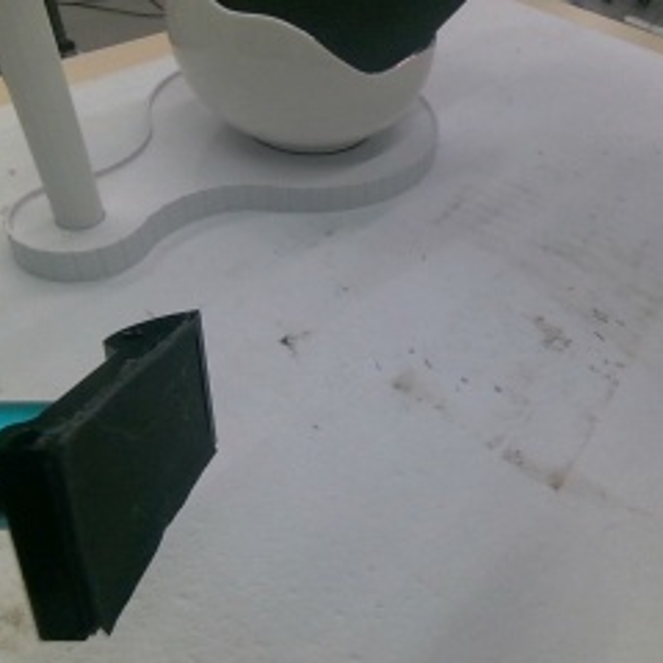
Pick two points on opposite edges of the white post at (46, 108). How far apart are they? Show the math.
Physical span ≈ 2.0 cm
Edges: (20, 119), (69, 100)
Span in the image = √((69 − 20)² + (119 − 100)²) = 53 px
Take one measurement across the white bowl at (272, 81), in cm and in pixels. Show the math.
Physical span ≈ 11.4 cm
Edges: (178, 60), (408, 107)
Span in the image = √((408 − 178)² + (107 − 60)²) = 235 px
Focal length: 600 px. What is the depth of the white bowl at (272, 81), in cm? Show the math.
Depth = focal length × physical span / span in the image = 600 × 11.4 / 235 = 29.1 cm
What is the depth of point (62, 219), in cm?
25.8
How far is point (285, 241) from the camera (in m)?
0.297
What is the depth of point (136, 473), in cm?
7.7
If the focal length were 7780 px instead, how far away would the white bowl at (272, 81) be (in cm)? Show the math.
Depth = focal length × physical span / span in the image = 7780 × 11.4 / 235 = 377.4 cm
